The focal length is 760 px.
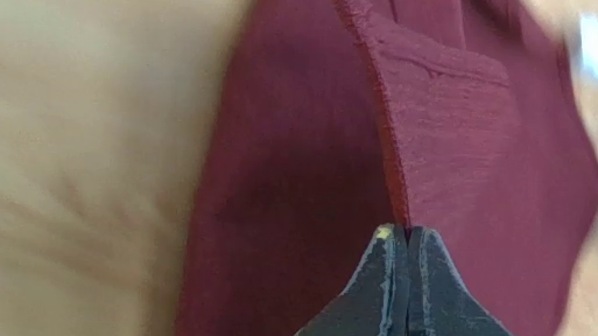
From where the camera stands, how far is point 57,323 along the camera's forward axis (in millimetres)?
239

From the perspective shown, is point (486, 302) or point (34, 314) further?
point (486, 302)

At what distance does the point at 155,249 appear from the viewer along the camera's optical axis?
0.265 metres

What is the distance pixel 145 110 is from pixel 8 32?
5.0 cm

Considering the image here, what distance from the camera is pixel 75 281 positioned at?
0.244m

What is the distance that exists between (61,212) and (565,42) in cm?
40.8

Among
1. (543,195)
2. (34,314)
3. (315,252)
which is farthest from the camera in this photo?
(543,195)

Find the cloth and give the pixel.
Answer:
(427, 130)

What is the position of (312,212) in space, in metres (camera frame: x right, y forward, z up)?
(0.007, 0.305, -0.018)

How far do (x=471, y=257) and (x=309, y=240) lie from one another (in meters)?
0.136

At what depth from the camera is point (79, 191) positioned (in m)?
0.248

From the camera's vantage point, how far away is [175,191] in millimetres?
274

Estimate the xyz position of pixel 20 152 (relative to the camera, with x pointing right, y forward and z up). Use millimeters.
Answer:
(-80, 236, 5)

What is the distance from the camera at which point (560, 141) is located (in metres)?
0.506

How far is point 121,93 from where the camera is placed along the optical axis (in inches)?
10.35

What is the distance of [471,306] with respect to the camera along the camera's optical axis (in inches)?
3.96

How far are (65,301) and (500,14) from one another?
31.1cm

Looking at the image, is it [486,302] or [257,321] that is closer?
[257,321]
